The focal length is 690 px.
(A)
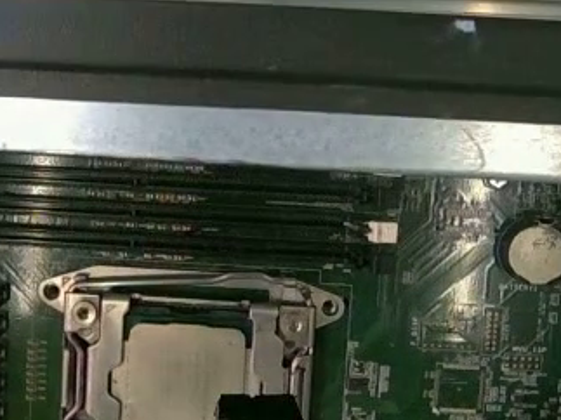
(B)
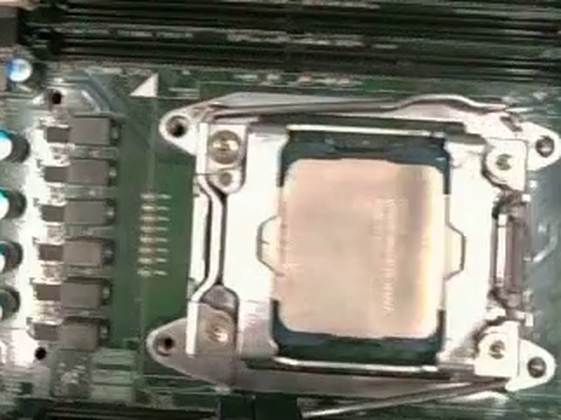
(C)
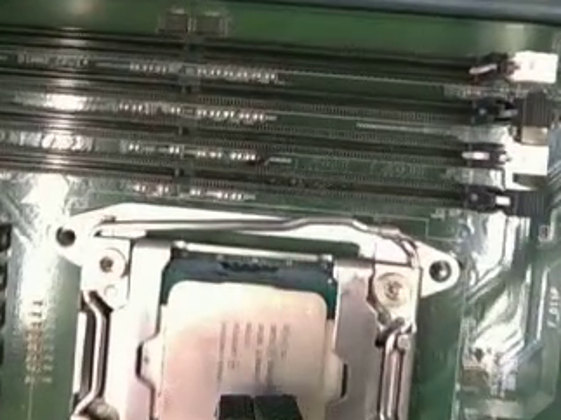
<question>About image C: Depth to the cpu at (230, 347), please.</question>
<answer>6.7 inches</answer>
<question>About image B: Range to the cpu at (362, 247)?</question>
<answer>6.9 inches</answer>
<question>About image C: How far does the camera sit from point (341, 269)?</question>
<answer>6.8 inches</answer>
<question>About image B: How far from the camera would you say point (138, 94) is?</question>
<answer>6.9 inches</answer>
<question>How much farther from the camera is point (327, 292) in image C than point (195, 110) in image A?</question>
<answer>3.7 inches</answer>
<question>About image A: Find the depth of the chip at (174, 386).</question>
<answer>9.1 inches</answer>
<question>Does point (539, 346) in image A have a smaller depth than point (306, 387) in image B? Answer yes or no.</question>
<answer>no</answer>
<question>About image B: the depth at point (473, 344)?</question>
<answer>7.1 inches</answer>
